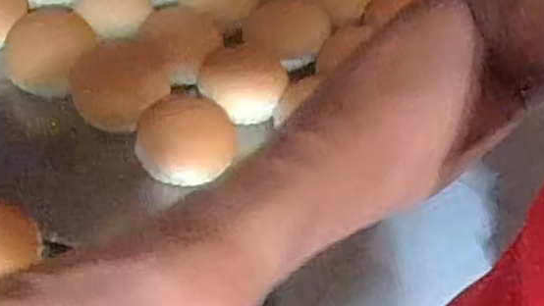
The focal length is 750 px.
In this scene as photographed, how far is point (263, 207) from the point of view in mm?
255

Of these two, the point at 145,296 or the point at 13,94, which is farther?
the point at 13,94

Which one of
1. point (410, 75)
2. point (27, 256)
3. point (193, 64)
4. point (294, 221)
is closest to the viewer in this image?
point (294, 221)

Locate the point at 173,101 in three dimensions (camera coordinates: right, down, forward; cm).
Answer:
(-9.7, -5.0, 72.7)

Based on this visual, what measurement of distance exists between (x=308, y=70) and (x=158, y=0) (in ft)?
0.65

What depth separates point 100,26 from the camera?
0.75m

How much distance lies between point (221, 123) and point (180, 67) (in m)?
0.09

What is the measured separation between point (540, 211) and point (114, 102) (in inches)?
21.58

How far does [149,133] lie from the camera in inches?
27.46

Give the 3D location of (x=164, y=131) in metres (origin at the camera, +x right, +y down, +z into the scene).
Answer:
(-0.102, -0.020, 0.702)

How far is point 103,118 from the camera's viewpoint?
29.06 inches

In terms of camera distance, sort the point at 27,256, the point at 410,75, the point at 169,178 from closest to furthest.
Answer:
the point at 410,75
the point at 27,256
the point at 169,178

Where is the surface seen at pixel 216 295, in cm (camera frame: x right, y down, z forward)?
(-1.7, 4.4, 23.0)

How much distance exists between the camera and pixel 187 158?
2.340ft

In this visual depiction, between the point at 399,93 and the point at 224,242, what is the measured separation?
0.12 m

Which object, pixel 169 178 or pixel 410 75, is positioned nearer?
pixel 410 75

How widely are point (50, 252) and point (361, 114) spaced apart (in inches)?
15.32

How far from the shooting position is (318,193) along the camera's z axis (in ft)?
0.93

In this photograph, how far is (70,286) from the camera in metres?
0.22

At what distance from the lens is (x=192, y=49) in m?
0.79

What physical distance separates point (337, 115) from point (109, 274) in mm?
129

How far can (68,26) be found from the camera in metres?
0.73

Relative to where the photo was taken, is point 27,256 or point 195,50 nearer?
point 27,256
